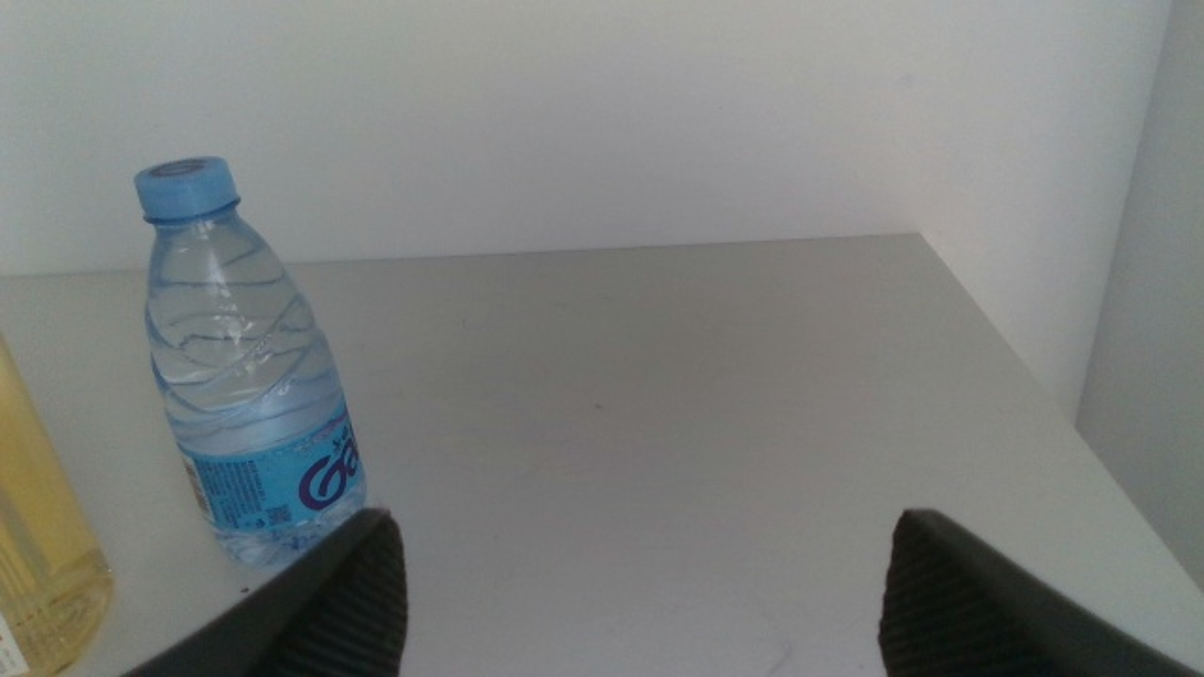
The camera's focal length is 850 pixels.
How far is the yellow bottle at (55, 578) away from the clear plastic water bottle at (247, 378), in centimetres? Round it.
around 12 cm
